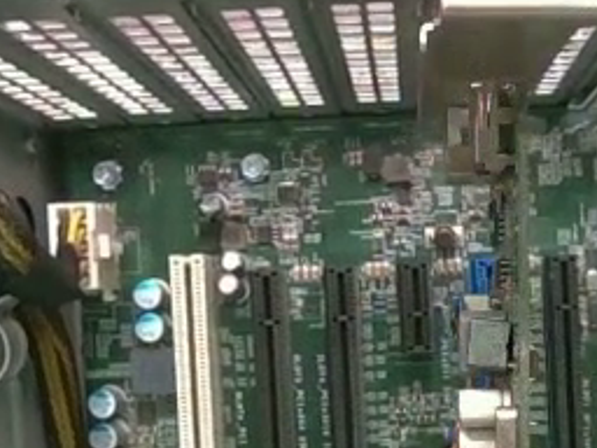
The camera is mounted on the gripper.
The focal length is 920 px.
### Compute the depth of the motherboard near (360, 211) in camera coordinates.
1: 496 millimetres
2: 262 millimetres
3: 139 millimetres
2

### Compute the depth of point (45, 141) in camera coordinates.
1: 272 millimetres
2: 183 millimetres
1

### Compute the depth of point (348, 124) in camera coordinates.
1: 169 millimetres
2: 265 millimetres
2

### Compute the depth of point (108, 183) in camera coordinates.
1: 125 millimetres
2: 271 millimetres
2

### Compute the depth of point (295, 159) in camera coordinates.
1: 92 millimetres
2: 54 millimetres
3: 266 millimetres
4: 157 millimetres
3

